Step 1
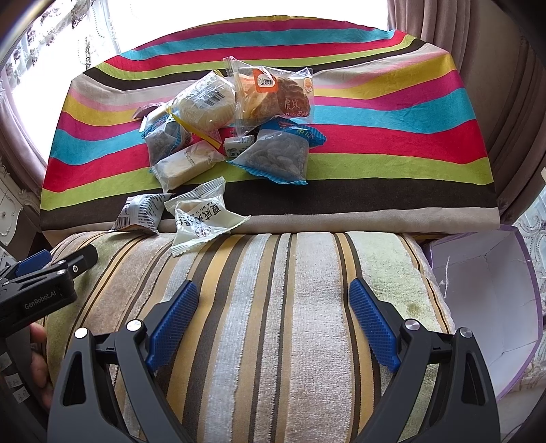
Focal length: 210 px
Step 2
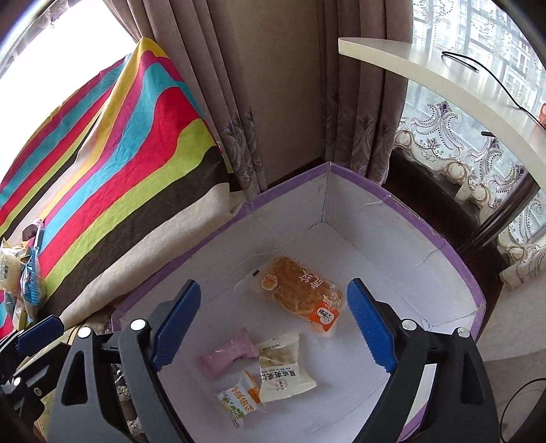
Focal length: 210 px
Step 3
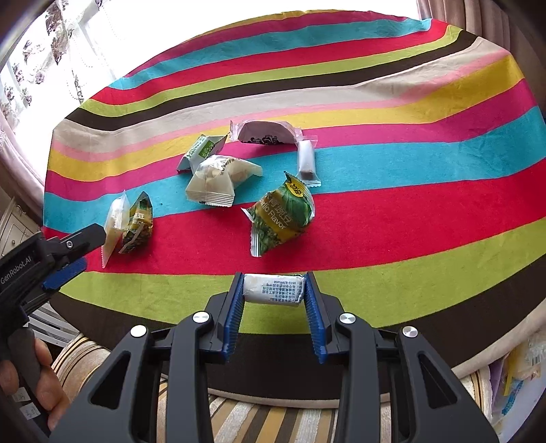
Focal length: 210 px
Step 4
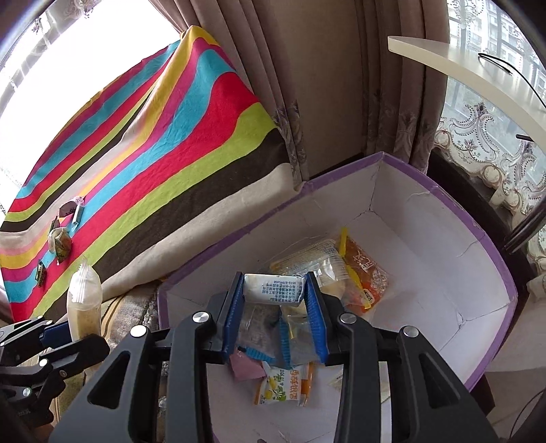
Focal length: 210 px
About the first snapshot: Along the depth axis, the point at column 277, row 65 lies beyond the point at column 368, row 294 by 31.8 centimeters.
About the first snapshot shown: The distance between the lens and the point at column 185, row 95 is 19.7 centimeters.
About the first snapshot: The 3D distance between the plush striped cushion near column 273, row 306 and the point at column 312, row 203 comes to 11.7 centimeters.
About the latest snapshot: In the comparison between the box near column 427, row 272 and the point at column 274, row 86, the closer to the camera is the box near column 427, row 272.
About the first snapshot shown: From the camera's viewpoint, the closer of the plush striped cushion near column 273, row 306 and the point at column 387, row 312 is the point at column 387, row 312.
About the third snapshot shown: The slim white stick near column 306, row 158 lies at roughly 18.8 centimeters from the camera.
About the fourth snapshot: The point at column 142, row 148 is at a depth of 31.9 centimeters.
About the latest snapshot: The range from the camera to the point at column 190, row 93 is 25.9 centimeters.
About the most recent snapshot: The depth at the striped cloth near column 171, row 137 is 29.0 centimeters.
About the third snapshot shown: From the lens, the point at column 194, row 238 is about 18.4 centimeters away.
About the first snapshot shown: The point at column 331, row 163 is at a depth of 22.4 centimeters.
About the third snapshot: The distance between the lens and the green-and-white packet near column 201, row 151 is 21.1 centimeters.
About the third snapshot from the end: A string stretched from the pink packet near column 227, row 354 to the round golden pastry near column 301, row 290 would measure 11.8 centimeters.
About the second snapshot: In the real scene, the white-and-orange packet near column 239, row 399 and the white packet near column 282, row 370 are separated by 6.1 centimeters, point to point.
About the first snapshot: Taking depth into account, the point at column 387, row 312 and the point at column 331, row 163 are 18.4 centimeters apart.
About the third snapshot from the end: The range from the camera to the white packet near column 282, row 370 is 19.7 centimeters.
